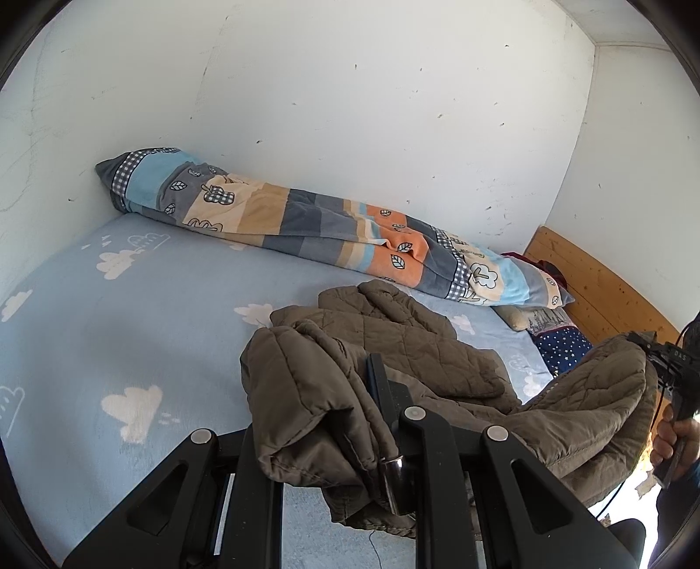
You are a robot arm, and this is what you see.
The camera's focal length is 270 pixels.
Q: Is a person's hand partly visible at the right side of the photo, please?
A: Yes, a hand is partly visible at the right side.
Q: Please tell me whether the bed @ (x=131, y=333) or the white wall @ (x=350, y=87) is farther from the camera.
A: white wall
Q: Which is nearer in depth, the rolled patchwork blanket @ (x=306, y=227) or the spot at (x=392, y=169)?
A: rolled patchwork blanket @ (x=306, y=227)
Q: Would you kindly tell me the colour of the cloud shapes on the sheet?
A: White
Q: how far away is the spot at (x=514, y=365) from the camera in this shot
Use mm.
A: 650
Q: Estimate the distance from the camera to the brown quilted jacket @ (x=393, y=350). Use mm.
A: 430
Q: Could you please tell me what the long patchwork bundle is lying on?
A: The bed
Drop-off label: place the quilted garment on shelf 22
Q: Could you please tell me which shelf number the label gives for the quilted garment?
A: The label gives shelf 22.
